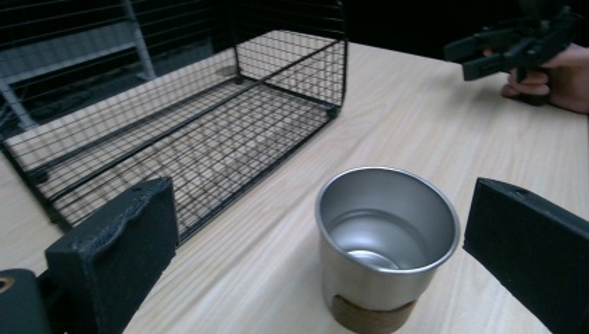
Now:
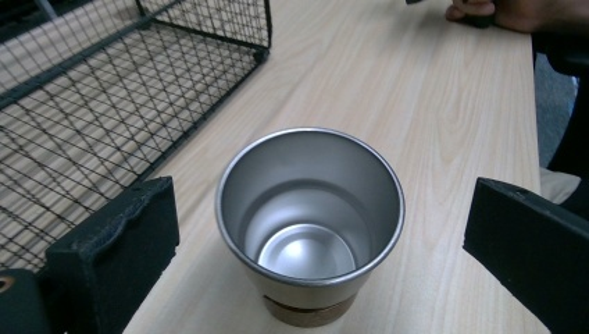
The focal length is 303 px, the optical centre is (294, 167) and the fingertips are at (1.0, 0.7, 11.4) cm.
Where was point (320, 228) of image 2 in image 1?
[380, 257]
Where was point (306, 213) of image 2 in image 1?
[371, 241]
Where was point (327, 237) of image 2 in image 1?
[385, 265]
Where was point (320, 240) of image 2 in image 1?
[380, 265]
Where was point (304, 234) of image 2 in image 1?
[367, 260]
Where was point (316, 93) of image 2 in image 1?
[379, 147]
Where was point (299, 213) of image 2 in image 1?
[365, 238]
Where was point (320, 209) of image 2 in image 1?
[383, 238]
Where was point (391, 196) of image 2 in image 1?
[447, 227]
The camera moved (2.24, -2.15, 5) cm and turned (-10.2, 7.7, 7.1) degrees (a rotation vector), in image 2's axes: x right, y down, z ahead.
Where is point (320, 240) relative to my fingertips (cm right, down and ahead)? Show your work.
Same point in image 1: (380, 265)
Lens distortion: small
Without the rotation = (380, 265) rotated by (10.2, -7.7, -7.1) degrees = (342, 198)
Shift in y = 198 - 240 = -42 px
Pixels from centre = 198 - 167 = 31 px
Depth = (focal length * move down - pixels from centre * move ahead) / shift = (303 * (-2.15) - 31 * 5) / (-42) = (-651.45 - 155) / (-42) = -806.45 / (-42) = 19.2 cm
Right of the camera = (x - centre x) * depth / focal length = (320 - 294) * 19.2 / 303 = 1.6 cm
Down from the camera = (y - centre y) * depth / focal length = (240 - 167) * 19.2 / 303 = 4.6 cm
Offset = (right, down, depth) - fingertips = (1.6, 4.6, 19.2) - (1.0, 0.7, 11.4) = (0.6, 3.9, 7.8) cm
Is that point where the fingertips would close? no
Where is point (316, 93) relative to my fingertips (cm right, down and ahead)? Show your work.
Same point in image 1: (379, 147)
Lens distortion: small
Without the rotation = (379, 147) rotated by (10.2, -7.7, -7.1) degrees = (332, 85)
Shift in x = 332 - 316 = 16 px
Pixels from centre = 332 - 294 = 38 px
Depth = (focal length * move right - pixels from centre * move ahead) / shift = (303 * 2.24 - 38 * 5) / 16 = (678.72 - 190) / 16 = 488.72 / 16 = 30.5 cm
Right of the camera = (x - centre x) * depth / focal length = (316 - 294) * 30.5 / 303 = 2.2 cm
Down from the camera = (y - centre y) * depth / focal length = (93 - 167) * 30.5 / 303 = -7.4 cm
Offset = (right, down, depth) - fingertips = (2.2, -7.4, 30.5) - (1.0, 0.7, 11.4) = (1.2, -8.1, 19.1) cm
Is that point where the fingertips would close? no
